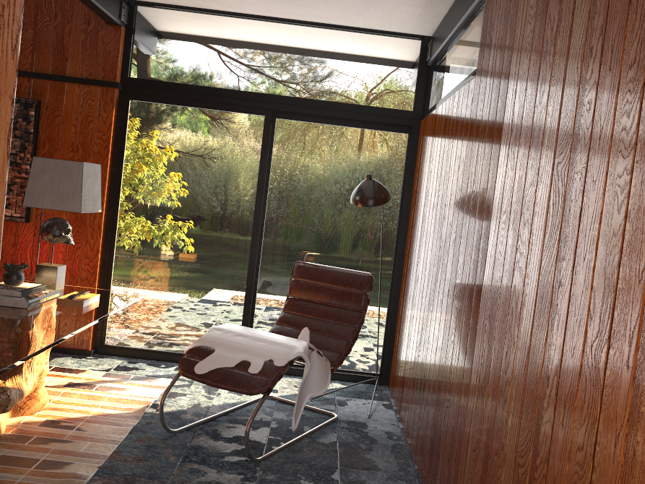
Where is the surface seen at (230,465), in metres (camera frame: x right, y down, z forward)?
(-0.44, 1.07, 3.10)

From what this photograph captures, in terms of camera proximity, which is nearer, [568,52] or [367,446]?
[568,52]

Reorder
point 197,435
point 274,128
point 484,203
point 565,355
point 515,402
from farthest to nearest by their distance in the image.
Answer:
point 274,128 > point 197,435 > point 484,203 > point 515,402 > point 565,355

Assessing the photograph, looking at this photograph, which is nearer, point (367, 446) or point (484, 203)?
point (484, 203)

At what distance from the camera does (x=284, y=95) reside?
4622 millimetres

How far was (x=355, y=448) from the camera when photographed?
3477mm

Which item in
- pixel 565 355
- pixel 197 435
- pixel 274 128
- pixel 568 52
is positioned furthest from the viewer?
pixel 274 128

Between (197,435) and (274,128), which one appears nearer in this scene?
(197,435)

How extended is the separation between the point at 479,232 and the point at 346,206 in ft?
7.39

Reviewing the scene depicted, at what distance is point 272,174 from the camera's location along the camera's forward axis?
4.72 m

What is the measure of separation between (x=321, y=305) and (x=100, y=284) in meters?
1.70

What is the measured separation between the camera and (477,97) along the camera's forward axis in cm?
284

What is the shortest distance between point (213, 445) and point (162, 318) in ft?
5.34

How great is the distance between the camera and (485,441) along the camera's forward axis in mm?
2147

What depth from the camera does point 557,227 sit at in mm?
1703

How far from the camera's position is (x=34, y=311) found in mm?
3049

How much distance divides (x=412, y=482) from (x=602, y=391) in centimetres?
198

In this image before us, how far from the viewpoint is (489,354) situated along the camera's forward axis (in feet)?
7.27

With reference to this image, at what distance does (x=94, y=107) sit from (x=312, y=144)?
157 cm

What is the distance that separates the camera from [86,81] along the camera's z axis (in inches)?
179

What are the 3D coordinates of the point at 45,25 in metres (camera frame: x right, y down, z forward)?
(-1.95, -1.53, 4.53)

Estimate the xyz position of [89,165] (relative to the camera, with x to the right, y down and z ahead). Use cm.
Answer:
(-129, -42, 356)

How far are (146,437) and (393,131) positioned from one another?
2.68 m
